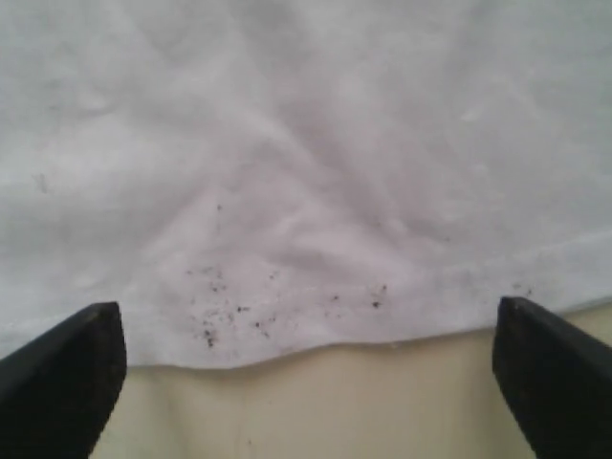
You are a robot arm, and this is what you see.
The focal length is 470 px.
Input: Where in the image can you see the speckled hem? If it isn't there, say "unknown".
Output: (288, 335)
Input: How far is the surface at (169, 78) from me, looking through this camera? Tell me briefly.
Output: About 4.6 in.
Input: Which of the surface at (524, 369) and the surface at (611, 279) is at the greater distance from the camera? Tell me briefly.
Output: It's the surface at (611, 279).
